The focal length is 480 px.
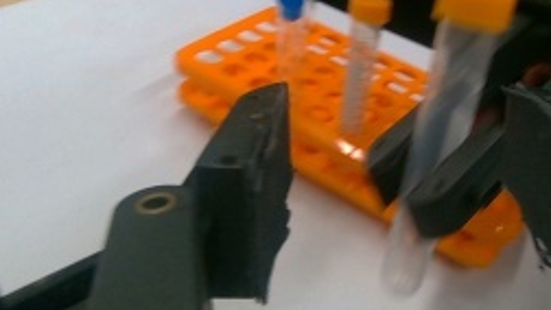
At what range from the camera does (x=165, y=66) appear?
39.8cm

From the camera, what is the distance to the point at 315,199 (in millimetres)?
310

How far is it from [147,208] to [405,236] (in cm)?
10.0

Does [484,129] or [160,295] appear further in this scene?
[484,129]

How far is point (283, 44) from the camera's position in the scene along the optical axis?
0.272 m

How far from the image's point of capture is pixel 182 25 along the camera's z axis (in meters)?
0.449

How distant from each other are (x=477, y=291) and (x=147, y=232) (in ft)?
0.826

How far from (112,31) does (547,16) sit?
0.361 meters

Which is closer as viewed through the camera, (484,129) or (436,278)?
(484,129)

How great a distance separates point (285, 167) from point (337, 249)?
0.199m

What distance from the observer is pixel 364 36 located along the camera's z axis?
0.246m

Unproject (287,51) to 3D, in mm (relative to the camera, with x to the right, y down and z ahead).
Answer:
(8, -60, 274)

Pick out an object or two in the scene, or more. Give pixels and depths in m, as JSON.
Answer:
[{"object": "orange rack", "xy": [235, 66], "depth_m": 0.326}]

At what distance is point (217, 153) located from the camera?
0.255 ft

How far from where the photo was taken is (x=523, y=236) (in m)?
0.301

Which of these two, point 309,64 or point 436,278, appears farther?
point 309,64

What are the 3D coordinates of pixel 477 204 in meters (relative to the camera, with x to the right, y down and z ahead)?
(0.063, 0.015, 0.141)

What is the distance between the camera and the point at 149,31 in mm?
433
